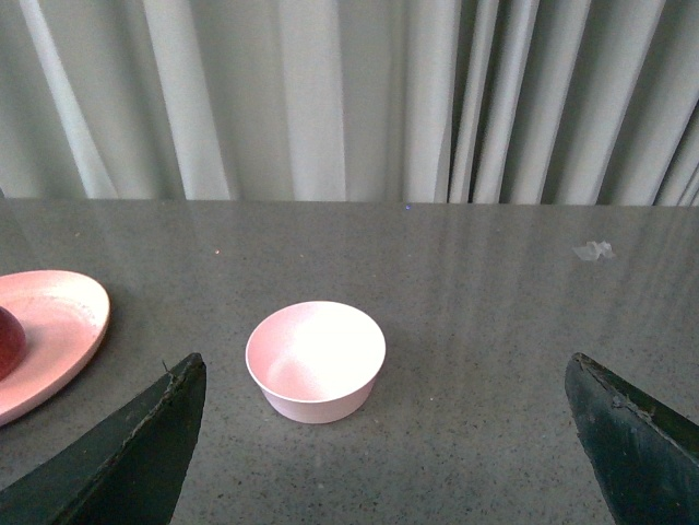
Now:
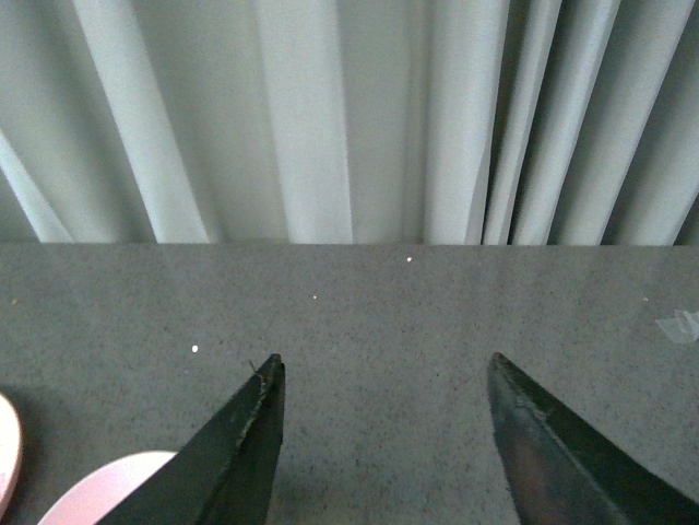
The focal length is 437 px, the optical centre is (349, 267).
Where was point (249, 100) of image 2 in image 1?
[269, 82]
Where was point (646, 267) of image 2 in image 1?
[572, 220]
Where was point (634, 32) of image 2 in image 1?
[549, 38]
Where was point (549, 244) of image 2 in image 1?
[500, 201]
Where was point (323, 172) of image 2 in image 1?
[324, 140]
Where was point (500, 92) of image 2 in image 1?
[458, 80]
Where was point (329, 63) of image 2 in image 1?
[331, 55]
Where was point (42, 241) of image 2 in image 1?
[90, 196]
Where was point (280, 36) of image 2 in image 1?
[295, 34]
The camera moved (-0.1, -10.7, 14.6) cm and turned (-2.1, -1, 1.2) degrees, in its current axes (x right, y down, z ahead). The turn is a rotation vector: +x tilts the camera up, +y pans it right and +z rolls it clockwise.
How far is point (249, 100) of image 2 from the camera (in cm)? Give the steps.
In image 1: (269, 82)
Lens distortion: small
With the camera's turn undone = (269, 82) rotated by (2.1, 1, -1.2) degrees = (272, 65)
Shift in y = 65 - 100 = -35 px
Pixels from centre = 65 - 267 = -202 px
Depth = (focal length · move down - pixels from centre · move ahead) / shift = (437 · (-10.7) - (-202) · 14.6) / (-35) = (-4675.9 - (-2949.2)) / (-35) = -1726.7 / (-35) = 49.3 cm
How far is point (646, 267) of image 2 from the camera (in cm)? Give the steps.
In image 1: (572, 220)
Lens distortion: small
With the camera's turn undone = (572, 220) rotated by (2.1, 1, -1.2) degrees = (582, 198)
Shift in y = 198 - 267 = -69 px
Pixels from centre = 198 - 267 = -69 px
Depth = (focal length · move down - pixels from centre · move ahead) / shift = (437 · (-10.7) - (-69) · 14.6) / (-69) = (-4675.9 - (-1007.4)) / (-69) = -3668.5 / (-69) = 53.2 cm
